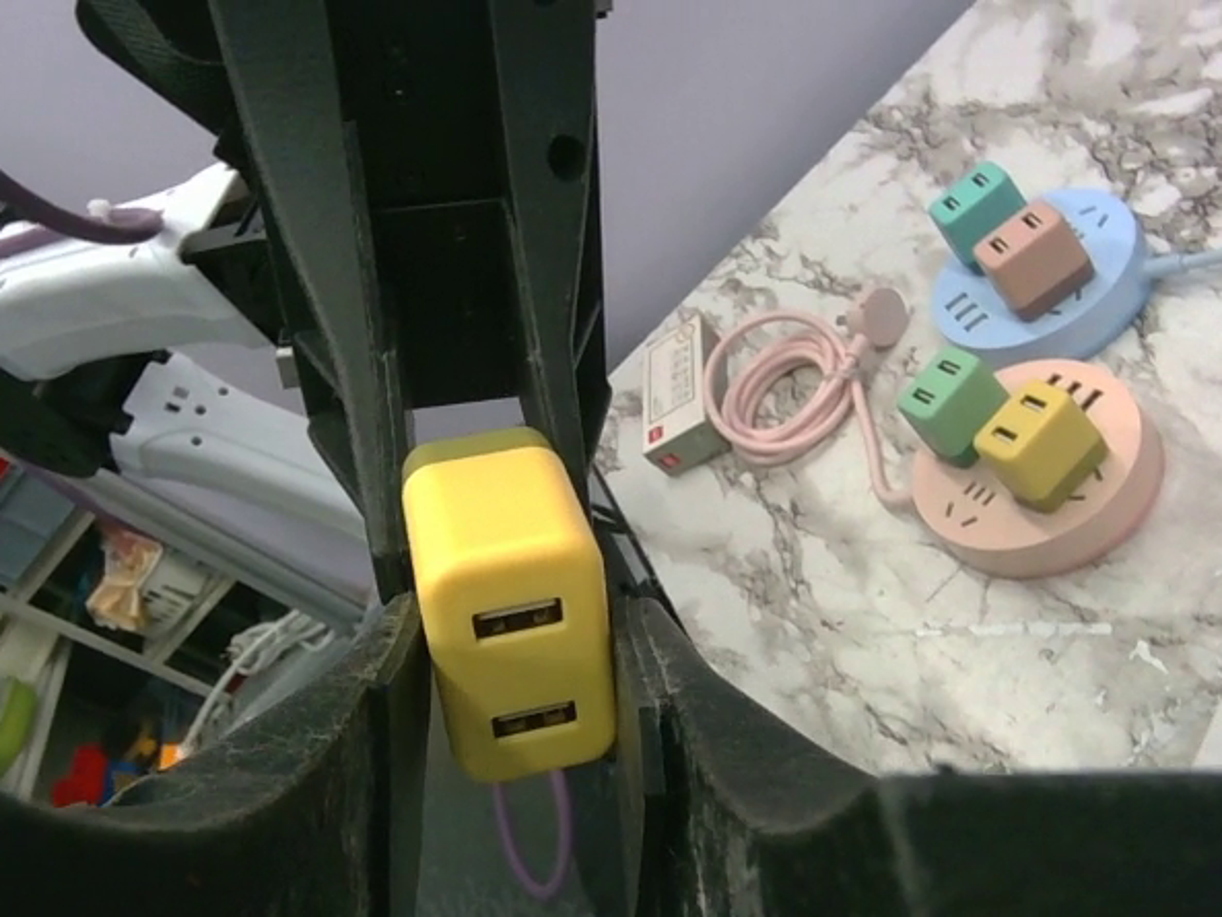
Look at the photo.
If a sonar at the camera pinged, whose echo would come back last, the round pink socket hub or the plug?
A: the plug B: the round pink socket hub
B
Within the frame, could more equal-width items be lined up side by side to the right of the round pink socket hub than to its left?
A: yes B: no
B
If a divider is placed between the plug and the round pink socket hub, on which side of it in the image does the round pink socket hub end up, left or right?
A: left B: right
B
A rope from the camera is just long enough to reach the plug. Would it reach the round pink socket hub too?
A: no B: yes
A
